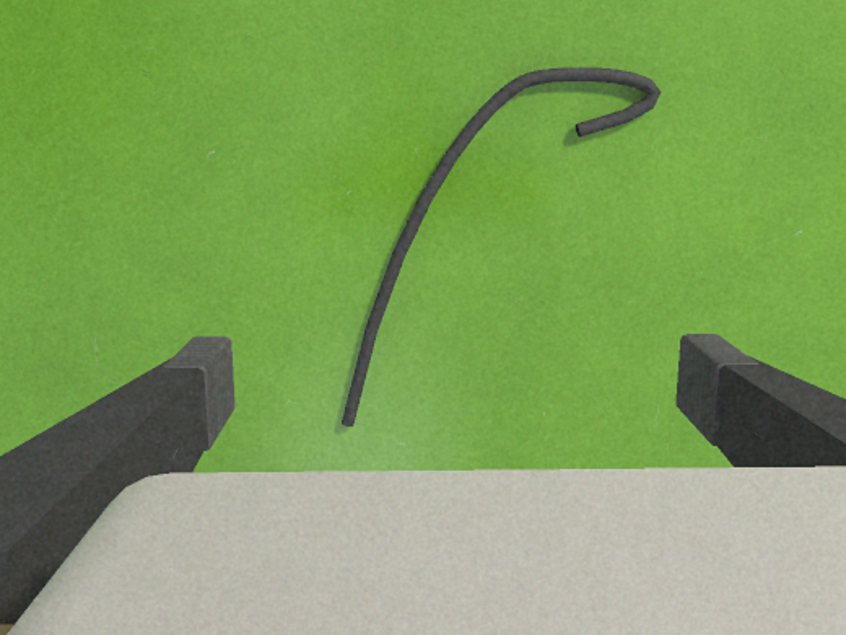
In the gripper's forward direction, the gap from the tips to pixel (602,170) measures 0.108m.
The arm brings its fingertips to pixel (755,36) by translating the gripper 0.115m right, 0.087m up and 0.106m forward.
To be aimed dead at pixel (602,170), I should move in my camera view up.
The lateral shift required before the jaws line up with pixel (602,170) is 0.062m right.
